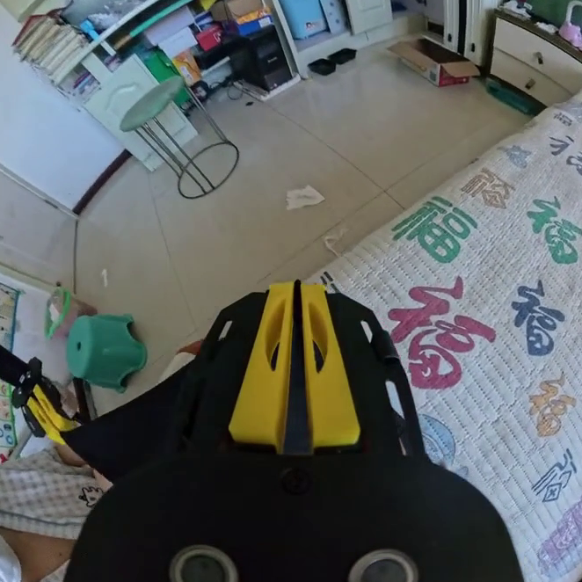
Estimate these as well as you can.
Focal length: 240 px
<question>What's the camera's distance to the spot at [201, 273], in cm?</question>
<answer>about 98.0 cm</answer>
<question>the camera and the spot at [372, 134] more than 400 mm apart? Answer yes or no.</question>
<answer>yes</answer>
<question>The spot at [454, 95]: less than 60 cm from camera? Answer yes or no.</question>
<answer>no</answer>
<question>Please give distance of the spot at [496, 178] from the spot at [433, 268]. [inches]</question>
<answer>about 8.2 in</answer>
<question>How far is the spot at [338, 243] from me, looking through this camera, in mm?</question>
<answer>about 830 mm</answer>
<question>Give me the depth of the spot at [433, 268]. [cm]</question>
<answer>about 26.3 cm</answer>
